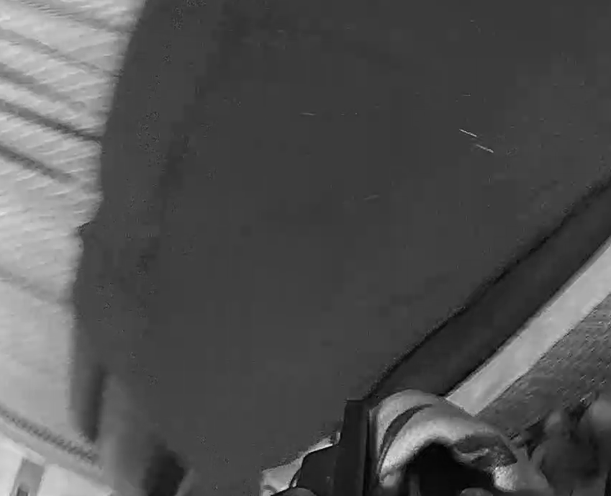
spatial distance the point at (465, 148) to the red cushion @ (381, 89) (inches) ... 3.3
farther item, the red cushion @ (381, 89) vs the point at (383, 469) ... red cushion @ (381, 89)
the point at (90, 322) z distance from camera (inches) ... 29.3
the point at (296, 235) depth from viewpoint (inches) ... 16.1
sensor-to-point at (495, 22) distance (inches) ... 10.7
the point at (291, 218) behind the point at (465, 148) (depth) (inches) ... 4.1
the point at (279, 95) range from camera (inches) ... 15.3
